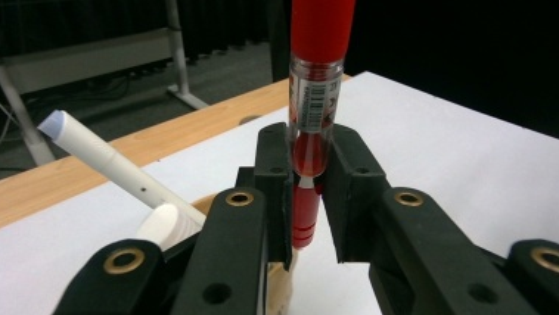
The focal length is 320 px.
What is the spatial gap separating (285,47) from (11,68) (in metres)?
1.123

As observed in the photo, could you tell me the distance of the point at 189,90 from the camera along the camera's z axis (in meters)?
1.986

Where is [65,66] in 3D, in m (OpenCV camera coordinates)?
(-0.946, -0.402, 1.427)

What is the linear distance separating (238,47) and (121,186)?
263.1 cm

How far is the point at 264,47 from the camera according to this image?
2.722m

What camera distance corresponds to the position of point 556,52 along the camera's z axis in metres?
0.636

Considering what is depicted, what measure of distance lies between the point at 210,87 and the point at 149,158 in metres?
1.746

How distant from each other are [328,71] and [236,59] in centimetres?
253.3

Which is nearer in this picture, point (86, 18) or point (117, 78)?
point (86, 18)

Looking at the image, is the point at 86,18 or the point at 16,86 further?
the point at 86,18

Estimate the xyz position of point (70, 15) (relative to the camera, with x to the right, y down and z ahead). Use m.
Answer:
(-1.087, -0.739, 1.680)

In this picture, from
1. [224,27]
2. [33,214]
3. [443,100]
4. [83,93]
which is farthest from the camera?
[224,27]

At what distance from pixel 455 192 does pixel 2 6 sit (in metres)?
1.894

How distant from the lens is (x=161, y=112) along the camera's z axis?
1.774 metres

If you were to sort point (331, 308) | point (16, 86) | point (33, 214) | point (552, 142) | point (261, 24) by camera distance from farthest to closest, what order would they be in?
point (261, 24)
point (16, 86)
point (552, 142)
point (33, 214)
point (331, 308)

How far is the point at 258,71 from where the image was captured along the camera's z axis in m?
2.275

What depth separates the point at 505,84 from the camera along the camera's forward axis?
2.393 ft

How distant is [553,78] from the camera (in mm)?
647

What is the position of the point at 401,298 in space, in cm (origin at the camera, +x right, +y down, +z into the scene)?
(2.6, 2.9, 6.5)

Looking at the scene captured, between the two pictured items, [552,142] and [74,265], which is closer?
[74,265]

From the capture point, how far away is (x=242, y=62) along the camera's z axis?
7.915 ft

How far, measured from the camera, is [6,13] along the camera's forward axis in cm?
144.0

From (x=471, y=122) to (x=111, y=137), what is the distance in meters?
1.559
